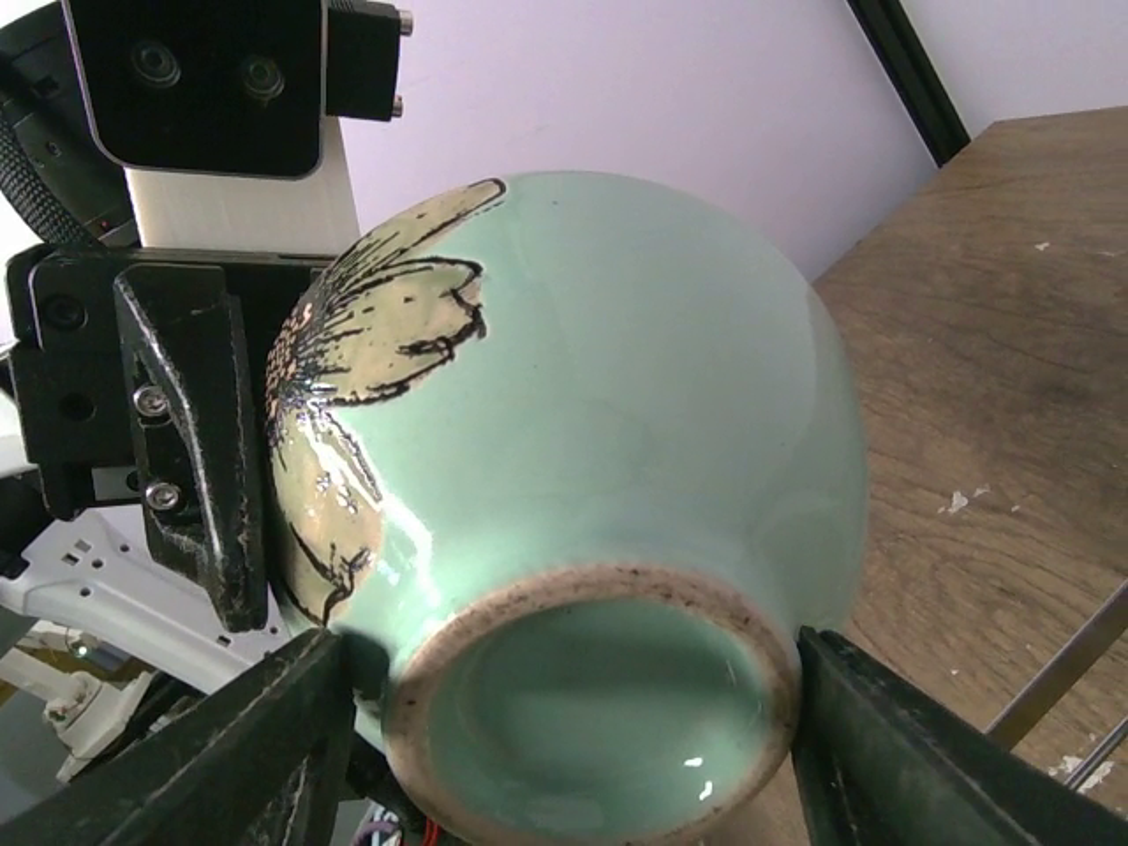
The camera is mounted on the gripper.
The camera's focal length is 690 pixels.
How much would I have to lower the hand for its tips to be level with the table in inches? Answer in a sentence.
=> The drop is 10.8 in.
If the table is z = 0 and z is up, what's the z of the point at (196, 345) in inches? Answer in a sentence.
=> It's 13.4 in up.
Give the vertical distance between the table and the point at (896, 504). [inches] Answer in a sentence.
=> Its height is 0.0 in.
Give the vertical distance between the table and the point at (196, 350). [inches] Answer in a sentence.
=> It's 13.3 in up.
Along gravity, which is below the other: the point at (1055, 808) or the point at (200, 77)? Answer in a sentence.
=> It's the point at (1055, 808).
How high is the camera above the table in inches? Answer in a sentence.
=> It's 13.2 in up.
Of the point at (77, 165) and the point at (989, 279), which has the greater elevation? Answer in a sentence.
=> The point at (77, 165) is higher.
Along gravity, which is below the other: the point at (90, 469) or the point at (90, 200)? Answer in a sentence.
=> The point at (90, 469) is lower.
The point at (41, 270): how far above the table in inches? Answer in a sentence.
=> It's 14.6 in up.
